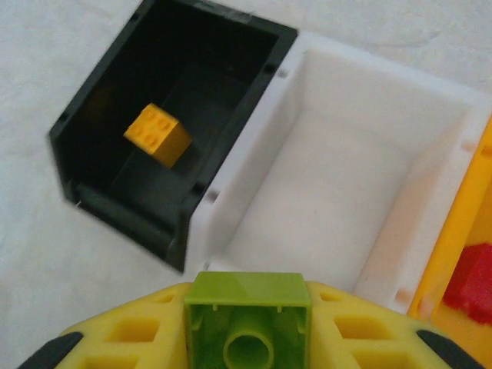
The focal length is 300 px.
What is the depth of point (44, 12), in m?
0.34
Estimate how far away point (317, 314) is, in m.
0.07
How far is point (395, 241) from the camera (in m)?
0.18
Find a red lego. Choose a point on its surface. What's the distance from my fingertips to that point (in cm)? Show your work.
Where the fingertips would meet: pixel (247, 299), depth ≈ 9.3 cm
Red lego: pixel (469, 292), depth ≈ 18.0 cm
Ahead = object depth - fingertip depth = 18.0 - 9.3 = 8.7 cm
Right of the fingertips ≈ 13.5 cm
Down from the fingertips ≈ 2.9 cm
Straight-line distance = sqrt(ahead^2 + right^2 + down^2) = sqrt(8.7^2 + 13.5^2 + 2.9^2) = 16.3 cm
